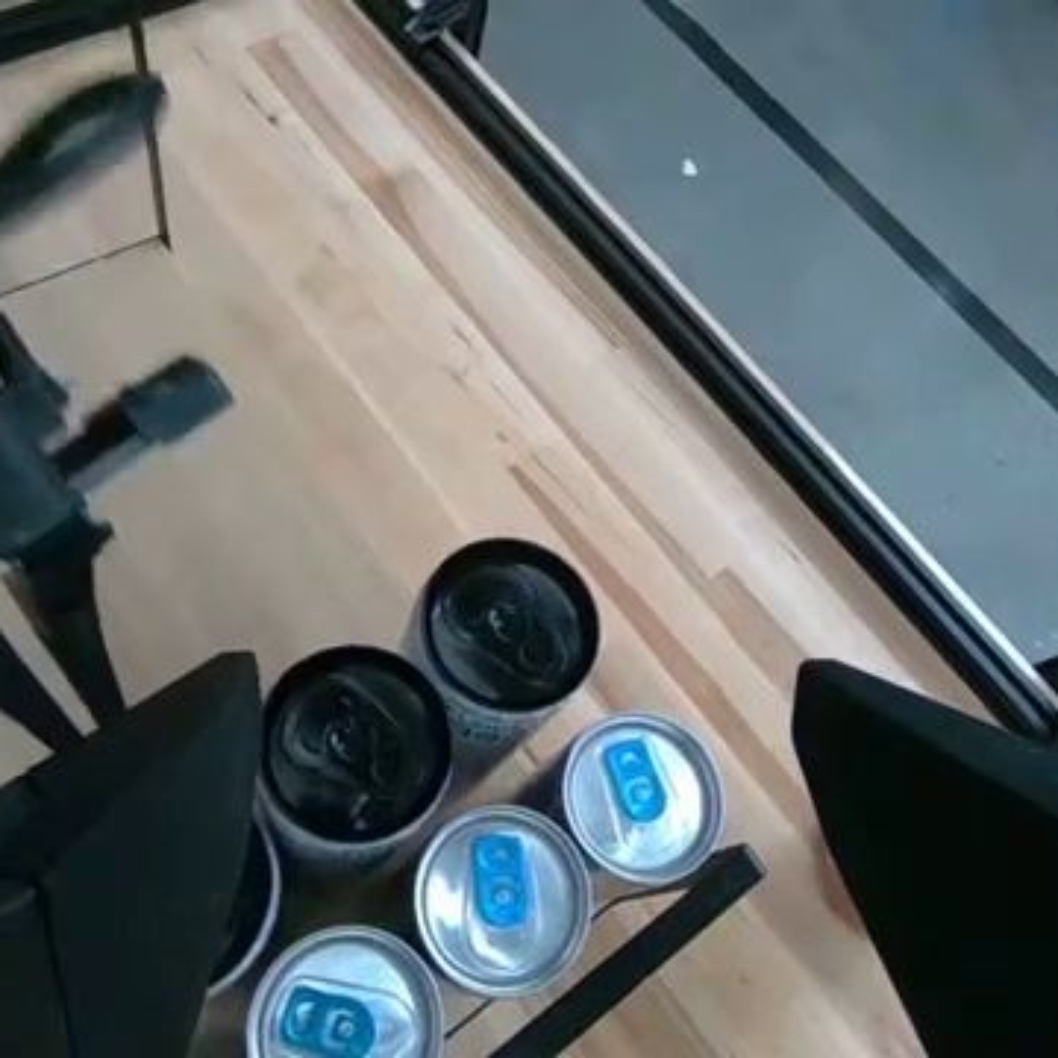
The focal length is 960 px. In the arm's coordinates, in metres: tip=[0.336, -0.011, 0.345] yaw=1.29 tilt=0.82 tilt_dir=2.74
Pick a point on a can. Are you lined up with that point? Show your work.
Can: pixel (348, 1000)
Spot straight below the gripper: (417, 870)
Offset right in the picture ≈ -0.017 m
Offset up in the picture ≈ -0.033 m
Picture right, in the arm's axes = (cos(yaw), sin(yaw)) = (cos(1.29), sin(1.29)) = (0.277, 0.961)
Picture up, in the arm's axes = (-sin(yaw), cos(yaw)) = (-0.961, 0.277)
Move = offset right · picture right + offset up · picture up = -0.017 · (0.277, 0.961) + (-0.033) · (-0.961, 0.277) = (0.027, -0.025) m
Goal = tip + move = (0.336, -0.011) + (0.027, -0.025) = (0.363, -0.036) m
Distance to move = √(0.027² + (-0.025)²) = 0.037 m
Lined up (within 0.02 m)? 0.037 ≥ 0.02, so no
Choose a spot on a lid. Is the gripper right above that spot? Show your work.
Lid: pixel (498, 891)
Spot straight below the gripper: (417, 870)
Offset right in the picture ≈ 0.024 m
Offset up in the picture ≈ -0.006 m
Picture right, in the arm's axes = (cos(yaw), sin(yaw)) = (cos(1.29), sin(1.29)) = (0.277, 0.961)
Picture up, in the arm's axes = (-sin(yaw), cos(yaw)) = (-0.961, 0.277)
Move = offset right · picture right + offset up · picture up = 0.024 · (0.277, 0.961) + (-0.006) · (-0.961, 0.277) = (0.012, 0.021) m
Goal = tip + move = (0.336, -0.011) + (0.012, 0.021) = (0.348, 0.010) m
Distance to move = √(0.012² + 0.021²) = 0.024 m
Lined up (within 0.02 m)? 0.024 ≥ 0.02, so no
